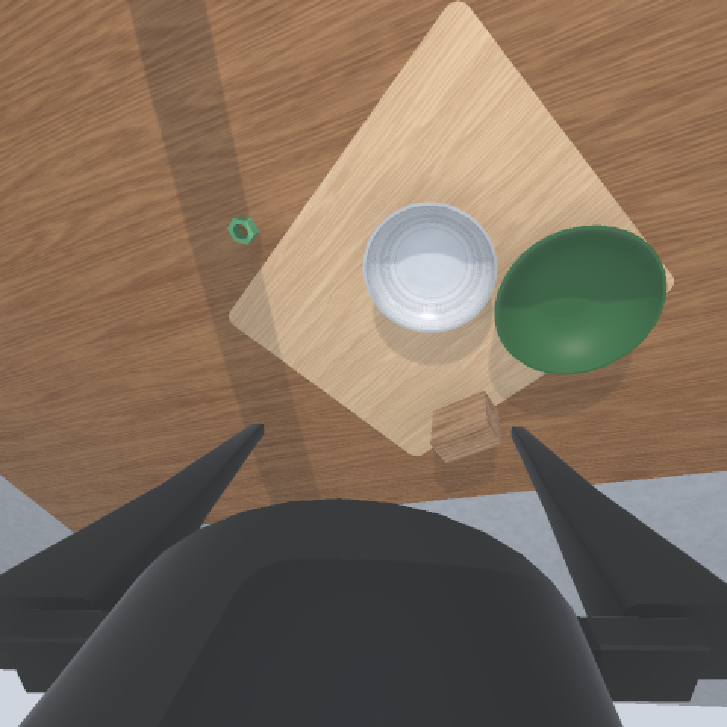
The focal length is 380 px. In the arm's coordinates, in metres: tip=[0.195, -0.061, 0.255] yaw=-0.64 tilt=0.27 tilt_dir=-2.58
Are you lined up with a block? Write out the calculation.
Block: at (465, 427)
Going straight down, the gripper lands at: (432, 236)
Error right in the picture ≈ 0.053 m
Error up in the picture ≈ -0.217 m
Picture right, in the arm's axes = (cos(yaw), sin(yaw)) = (cos(-0.64), sin(-0.64)) = (0.802, -0.597)
Picture up, in the arm's axes = (-sin(yaw), cos(yaw)) = (0.597, 0.802)
Move = error right * picture right + error up * picture up = 0.053 * (0.802, -0.597) + (-0.217) * (0.597, 0.802) = (-0.087, -0.206) m
Target = tip + move = (0.195, -0.061) + (-0.087, -0.206) = (0.108, -0.267) m
Length of the move = sqrt((-0.087)^2 + (-0.206)^2) = 0.224 m
Lined up (within 0.02 m)? 0.224 >= 0.02, so no
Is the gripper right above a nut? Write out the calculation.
Nut: at (238, 232)
Going straight down, the gripper lands at: (432, 236)
Error right in the picture ≈ -0.215 m
Error up in the picture ≈ -0.004 m
Picture right, in the arm's axes = (cos(yaw), sin(yaw)) = (cos(-0.64), sin(-0.64)) = (0.802, -0.597)
Picture up, in the arm's axes = (-sin(yaw), cos(yaw)) = (0.597, 0.802)
Move = error right * picture right + error up * picture up = -0.215 * (0.802, -0.597) + (-0.004) * (0.597, 0.802) = (-0.175, 0.125) m
Target = tip + move = (0.195, -0.061) + (-0.175, 0.125) = (0.020, 0.064) m
Length of the move = sqrt((-0.175)^2 + 0.125^2) = 0.215 m
Lined up (within 0.02 m)? 0.215 >= 0.02, so no
